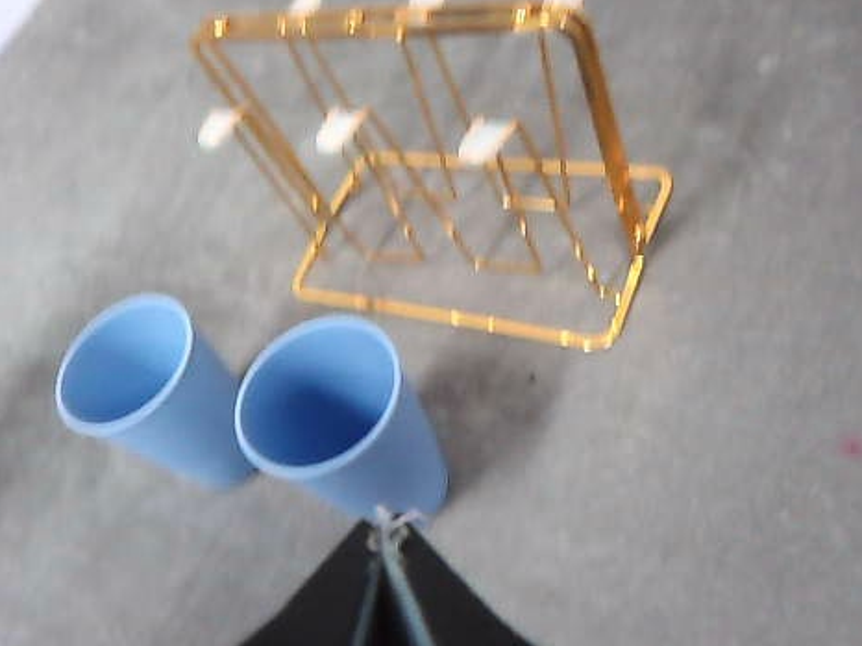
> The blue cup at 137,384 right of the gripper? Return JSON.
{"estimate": false}
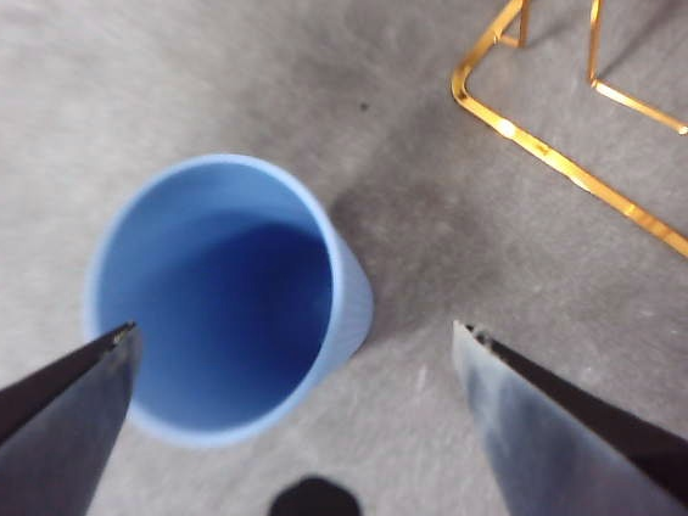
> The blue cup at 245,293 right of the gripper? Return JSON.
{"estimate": false}
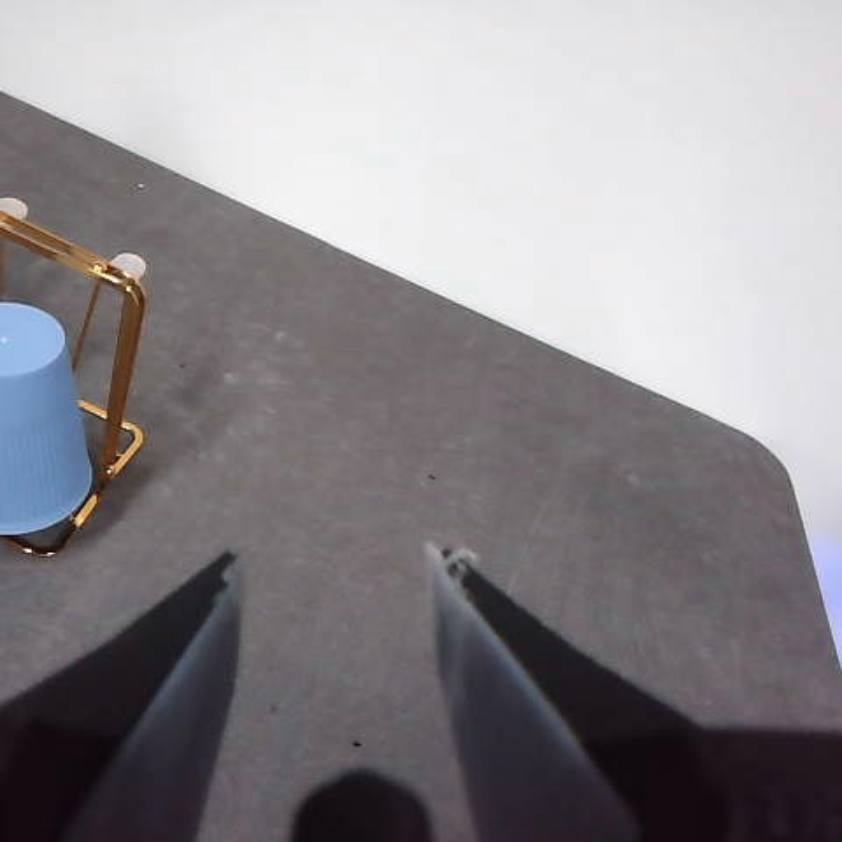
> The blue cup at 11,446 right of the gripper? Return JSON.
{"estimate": false}
